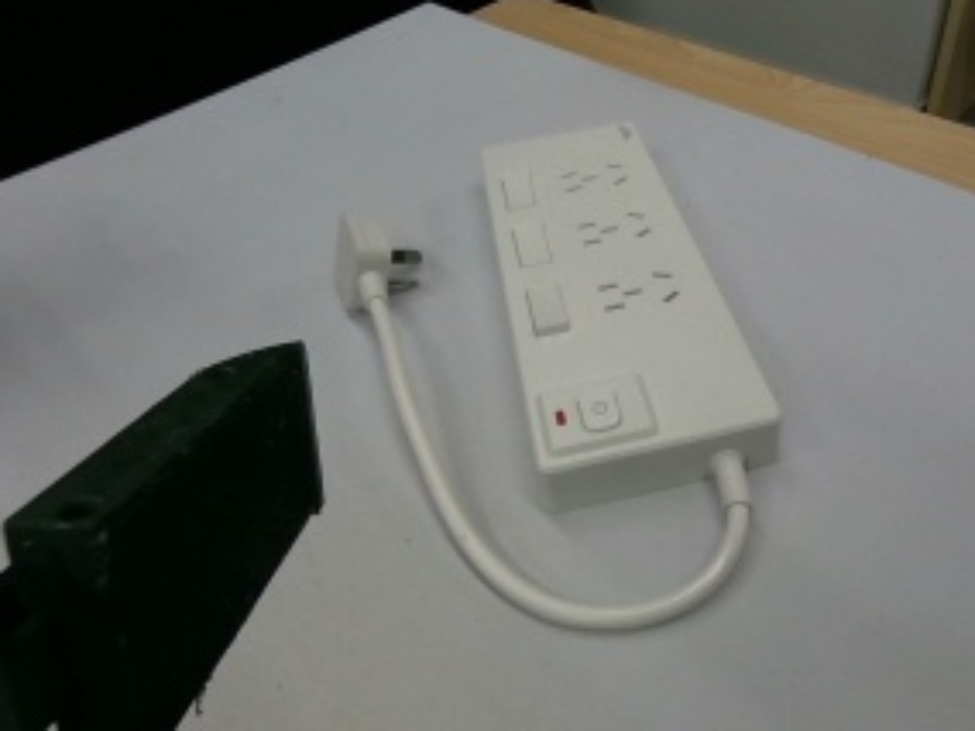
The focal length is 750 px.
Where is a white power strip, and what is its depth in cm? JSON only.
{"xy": [647, 392], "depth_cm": 26.6}
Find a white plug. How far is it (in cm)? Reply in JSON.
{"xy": [369, 255], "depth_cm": 32.8}
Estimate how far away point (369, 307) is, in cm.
32.1
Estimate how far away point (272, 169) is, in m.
0.455
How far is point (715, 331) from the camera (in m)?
0.285
